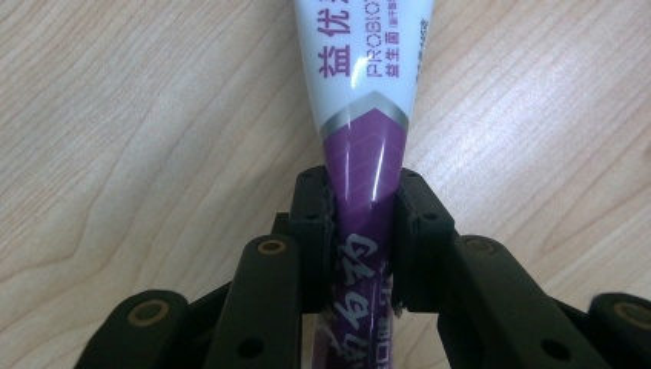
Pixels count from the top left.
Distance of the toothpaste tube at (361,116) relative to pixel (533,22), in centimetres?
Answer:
Straight-line distance, pixel (533,22) to the toothpaste tube at (361,116): 7.7 centimetres.
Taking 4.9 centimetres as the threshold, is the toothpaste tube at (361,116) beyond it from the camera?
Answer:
yes
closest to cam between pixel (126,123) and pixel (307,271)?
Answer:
Between pixel (126,123) and pixel (307,271), the one closer to the camera is pixel (307,271).
